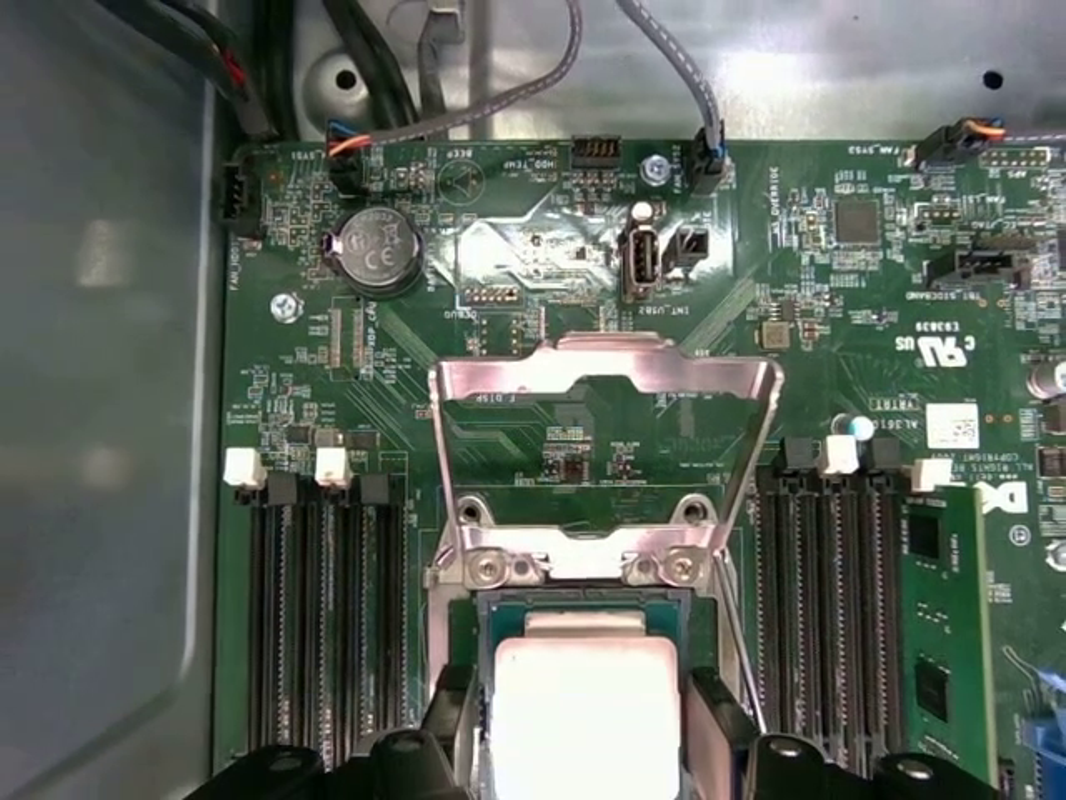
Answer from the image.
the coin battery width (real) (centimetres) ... 2.4
